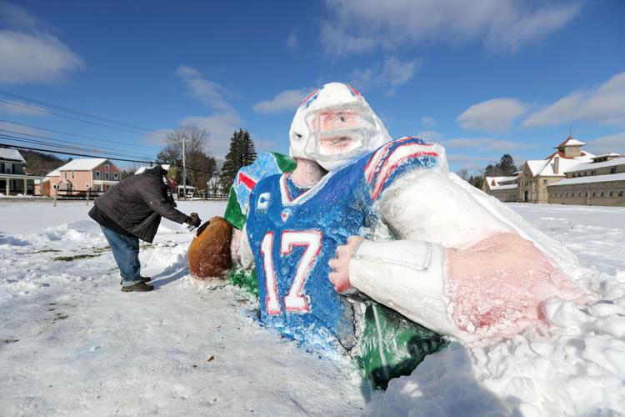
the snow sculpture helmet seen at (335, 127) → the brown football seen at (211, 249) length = 2.14 meters
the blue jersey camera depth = 2.74 meters
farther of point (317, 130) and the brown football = The brown football
